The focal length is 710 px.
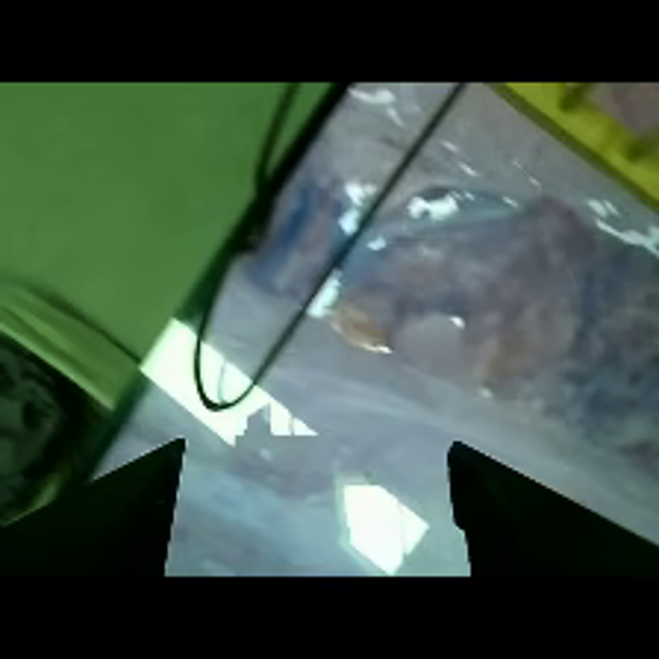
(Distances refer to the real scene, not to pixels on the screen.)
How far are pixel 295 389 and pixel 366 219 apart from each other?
100 millimetres

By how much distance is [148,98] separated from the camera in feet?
1.286

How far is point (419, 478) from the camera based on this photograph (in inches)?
14.91

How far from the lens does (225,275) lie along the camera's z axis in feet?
1.268

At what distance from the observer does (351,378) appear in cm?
38.1

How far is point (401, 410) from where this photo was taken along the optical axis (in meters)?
0.380

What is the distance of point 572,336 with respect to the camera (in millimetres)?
379

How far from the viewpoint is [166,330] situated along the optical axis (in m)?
0.388

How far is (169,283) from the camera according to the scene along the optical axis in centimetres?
38.9

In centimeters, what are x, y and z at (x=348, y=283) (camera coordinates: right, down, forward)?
(2.2, -3.1, 38.3)

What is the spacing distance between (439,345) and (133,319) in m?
0.168

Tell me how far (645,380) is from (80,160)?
0.332 meters

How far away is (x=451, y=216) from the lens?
0.383 m

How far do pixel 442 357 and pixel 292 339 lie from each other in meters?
0.081

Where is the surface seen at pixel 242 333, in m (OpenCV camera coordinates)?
(-0.036, -0.004, 0.385)

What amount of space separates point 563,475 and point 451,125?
0.199 meters

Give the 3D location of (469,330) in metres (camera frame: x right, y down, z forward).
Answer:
(0.087, -0.006, 0.380)

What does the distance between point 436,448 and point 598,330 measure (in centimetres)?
10.7
